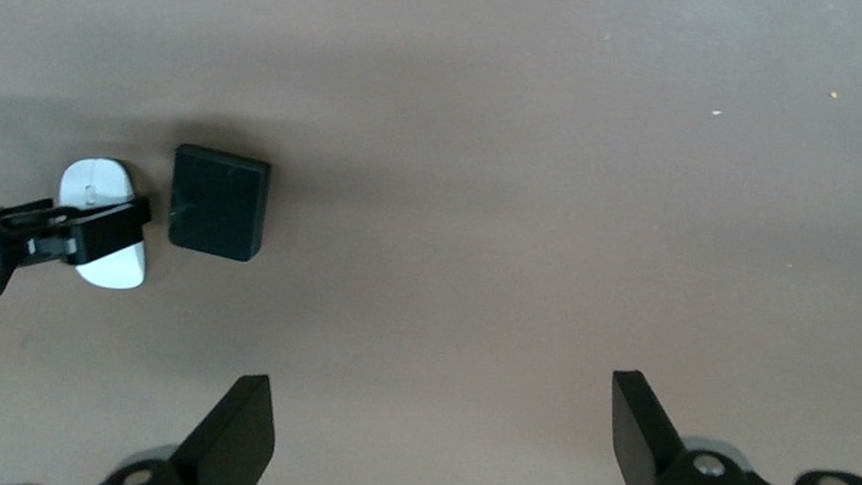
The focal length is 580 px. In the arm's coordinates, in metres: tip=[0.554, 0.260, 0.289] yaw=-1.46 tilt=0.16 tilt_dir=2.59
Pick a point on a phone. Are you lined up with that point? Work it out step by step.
Phone: at (222, 202)
Where the gripper would land: (500, 159)
Gap right in the picture ≈ -0.217 m
Gap up in the picture ≈ -0.031 m
Picture right, in the arm's axes = (cos(yaw), sin(yaw)) = (cos(-1.46), sin(-1.46)) = (0.111, -0.994)
Picture up, in the arm's axes = (-sin(yaw), cos(yaw)) = (0.994, 0.111)
Move = gap right × picture right + gap up × picture up = -0.217 × (0.111, -0.994) + (-0.031) × (0.994, 0.111) = (-0.055, 0.212) m
Target = tip + move = (0.554, 0.260) + (-0.055, 0.212) = (0.499, 0.472) m
Length of the move = √((-0.055)² + 0.212²) = 0.219 m
Lined up (within 0.02 m)? 0.219 ≥ 0.02, so no
